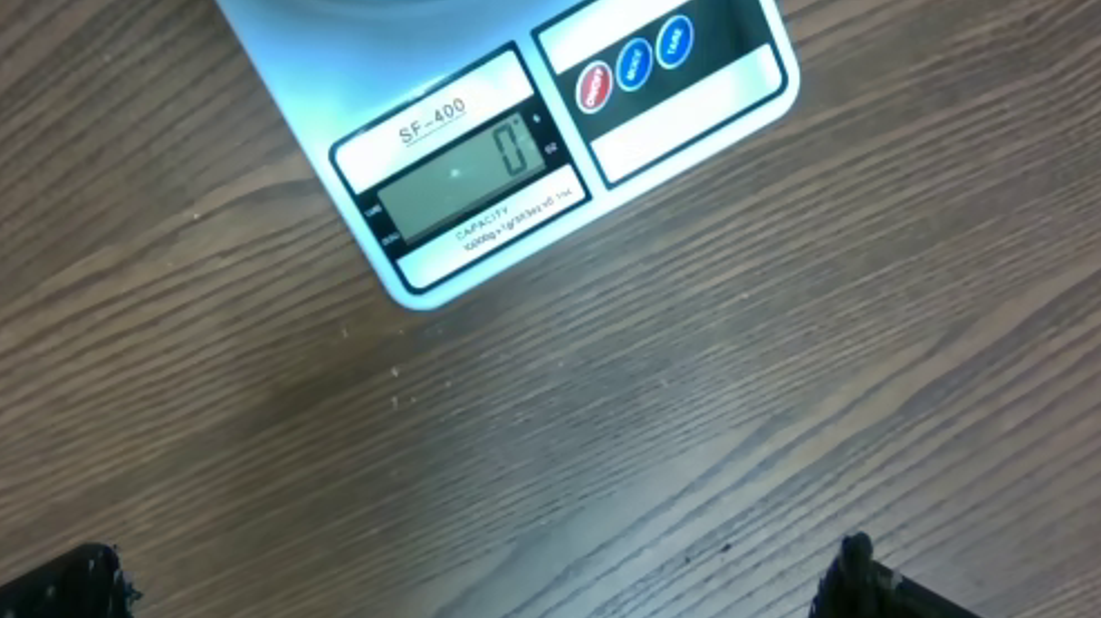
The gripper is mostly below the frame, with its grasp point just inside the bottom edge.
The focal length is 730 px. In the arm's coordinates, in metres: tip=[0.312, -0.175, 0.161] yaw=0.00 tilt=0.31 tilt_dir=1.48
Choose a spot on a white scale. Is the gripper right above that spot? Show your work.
White scale: pixel (548, 134)
Spot straight below the gripper: (466, 357)
Offset right in the image: about 0.025 m
Offset up in the image: about 0.076 m
Image right, in the arm's axes = (cos(yaw), sin(yaw)) = (cos(0.00), sin(0.00)) = (1.000, 0.000)
Image up, in the arm's axes = (-sin(yaw), cos(yaw)) = (0.000, 1.000)
Move = offset right * image right + offset up * image up = 0.025 * (1.000, 0.000) + 0.076 * (0.000, 1.000) = (0.025, 0.076) m
Goal = tip + move = (0.312, -0.175) + (0.025, 0.076) = (0.337, -0.099) m
Length of the move = sqrt(0.025^2 + 0.076^2) = 0.080 m
Lined up (within 0.02 m)? 0.080 >= 0.02, so no
